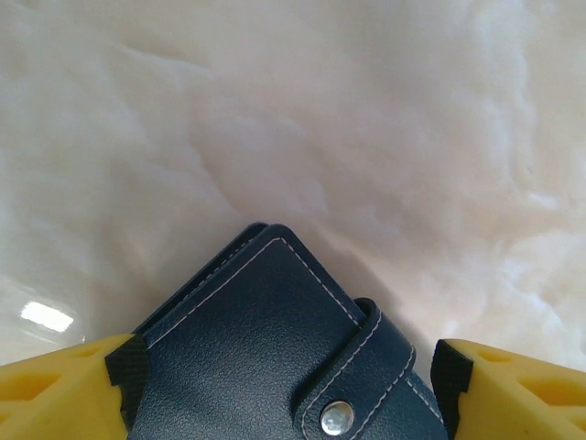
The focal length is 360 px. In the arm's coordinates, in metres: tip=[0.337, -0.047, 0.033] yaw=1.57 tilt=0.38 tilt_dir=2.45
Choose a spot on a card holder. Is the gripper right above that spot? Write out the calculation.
Card holder: at (263, 352)
Going straight down, the gripper lands at: (284, 343)
Offset right in the image ≈ -0.006 m
Offset up in the image ≈ -0.002 m
Image right, in the arm's axes = (cos(yaw), sin(yaw)) = (cos(1.57), sin(1.57)) = (0.001, 1.000)
Image up, in the arm's axes = (-sin(yaw), cos(yaw)) = (-1.000, 0.001)
Move = offset right × image right + offset up × image up = -0.006 × (0.001, 1.000) + (-0.002) × (-1.000, 0.001) = (0.002, -0.006) m
Goal = tip + move = (0.337, -0.047) + (0.002, -0.006) = (0.339, -0.053) m
Length of the move = √(0.002² + (-0.006)²) = 0.006 m
Lined up (within 0.02 m)? 0.006 < 0.02, so yes
